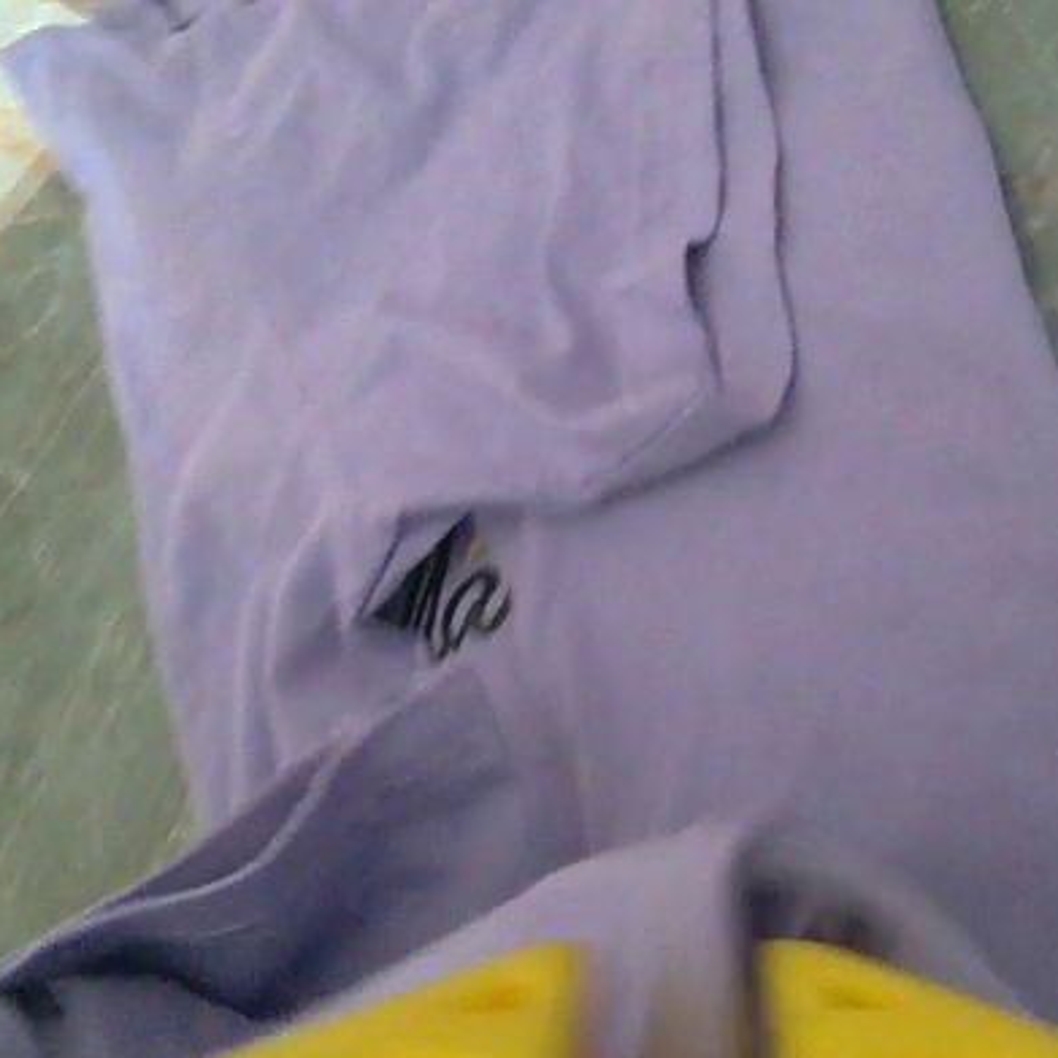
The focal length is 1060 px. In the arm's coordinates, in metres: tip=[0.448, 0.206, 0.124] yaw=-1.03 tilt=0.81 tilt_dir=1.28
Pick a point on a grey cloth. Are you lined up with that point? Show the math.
Grey cloth: pixel (842, 615)
Where the gripper would land if it went straight down: (710, 981)
Error right in the picture ≈ -0.033 m (measured in the arm's xy plane; from this camera angle, the point appears right of the landing spot)
Error up in the picture ≈ 0.043 m
Picture right, in the arm's axes = (cos(yaw), sin(yaw)) = (cos(-1.03), sin(-1.03)) = (0.515, -0.857)
Picture up, in the arm's axes = (-sin(yaw), cos(yaw)) = (0.857, 0.515)
Move = error right × picture right + error up × picture up = -0.033 × (0.515, -0.857) + 0.043 × (0.857, 0.515) = (0.020, 0.050) m
New position = tip + move = (0.448, 0.206) + (0.020, 0.050) = (0.468, 0.256) m
Distance to move = √(0.020² + 0.050²) = 0.054 m
Lined up (within 0.02 m)? 0.054 ≥ 0.02, so no
